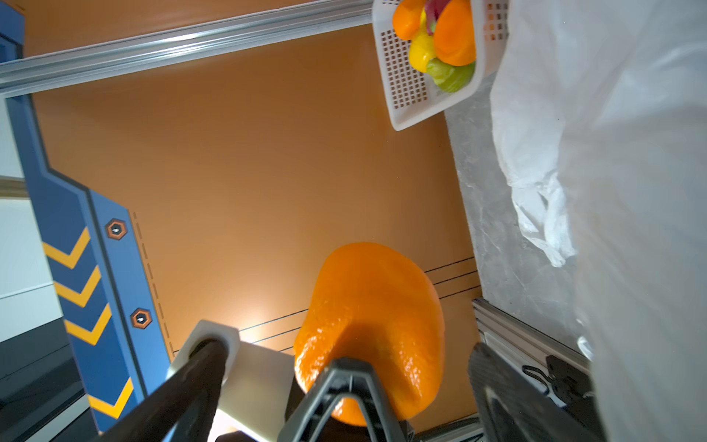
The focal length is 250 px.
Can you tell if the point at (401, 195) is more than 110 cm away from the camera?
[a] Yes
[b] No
[b]
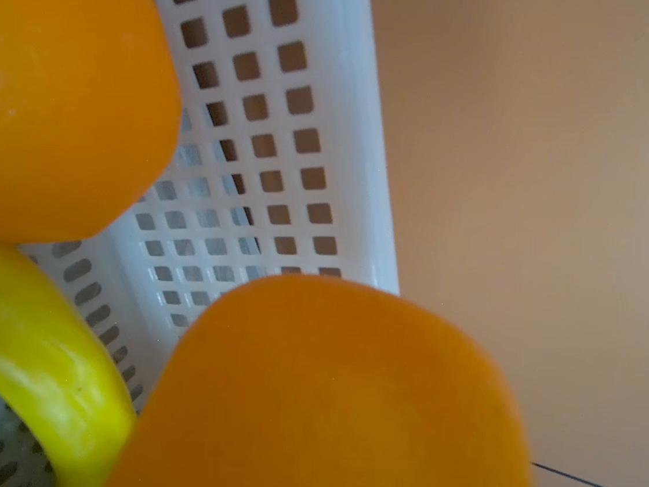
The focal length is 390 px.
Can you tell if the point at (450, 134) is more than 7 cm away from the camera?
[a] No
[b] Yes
[b]
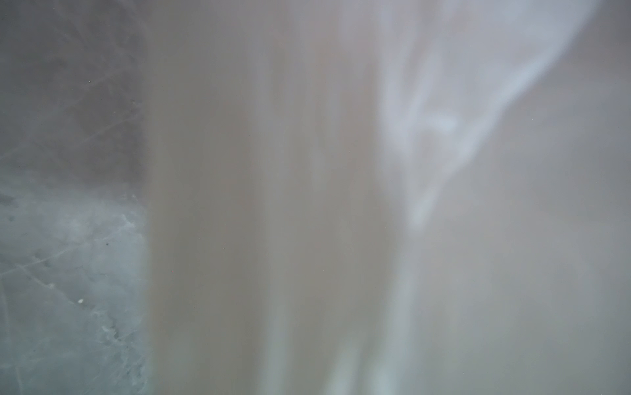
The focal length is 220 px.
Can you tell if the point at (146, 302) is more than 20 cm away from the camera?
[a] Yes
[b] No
[b]
